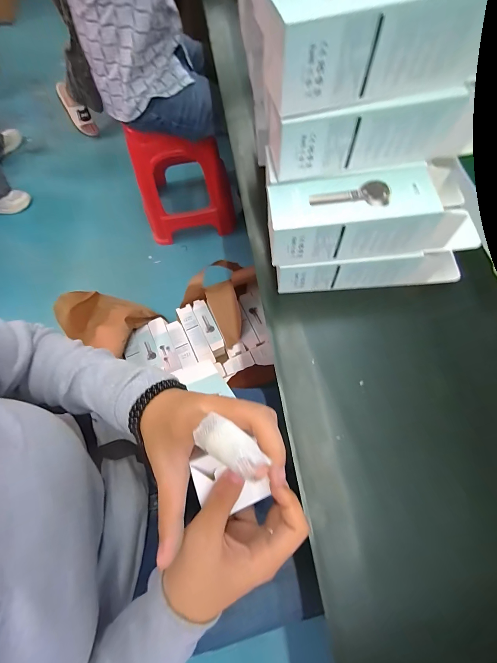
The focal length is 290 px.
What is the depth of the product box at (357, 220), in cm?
31.1
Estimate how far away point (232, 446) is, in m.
0.149
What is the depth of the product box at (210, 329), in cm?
111.5
